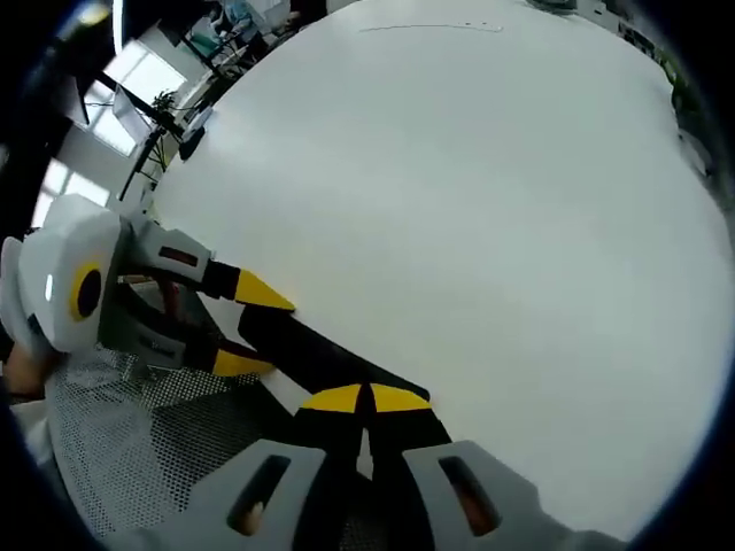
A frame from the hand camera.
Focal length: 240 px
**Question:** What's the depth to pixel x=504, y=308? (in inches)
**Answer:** 4.8 inches.

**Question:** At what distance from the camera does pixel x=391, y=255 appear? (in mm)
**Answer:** 156 millimeters.

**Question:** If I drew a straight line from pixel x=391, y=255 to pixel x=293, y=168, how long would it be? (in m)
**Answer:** 0.146 meters.

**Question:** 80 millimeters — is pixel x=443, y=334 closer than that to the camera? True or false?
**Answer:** False.

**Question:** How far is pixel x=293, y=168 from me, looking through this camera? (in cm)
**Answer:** 22.0 centimeters.

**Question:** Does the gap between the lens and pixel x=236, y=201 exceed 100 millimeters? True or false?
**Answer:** True.

